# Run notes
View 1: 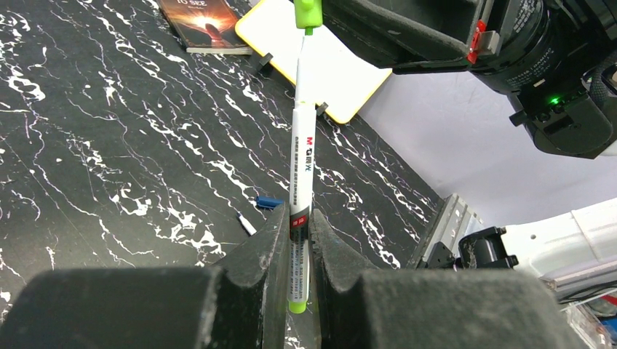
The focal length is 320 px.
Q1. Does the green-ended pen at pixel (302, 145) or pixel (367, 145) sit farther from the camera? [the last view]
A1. pixel (367, 145)

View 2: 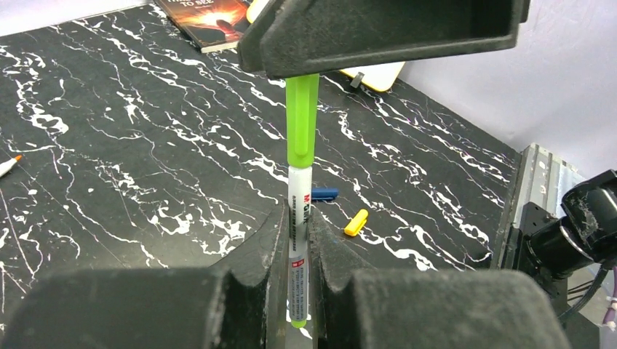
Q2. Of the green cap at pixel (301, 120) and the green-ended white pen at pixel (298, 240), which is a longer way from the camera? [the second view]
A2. the green-ended white pen

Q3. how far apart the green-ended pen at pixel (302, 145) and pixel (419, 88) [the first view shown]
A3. ~627 mm

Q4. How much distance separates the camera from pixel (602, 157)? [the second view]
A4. ~575 mm

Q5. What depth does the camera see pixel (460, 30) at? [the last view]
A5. ~110 mm

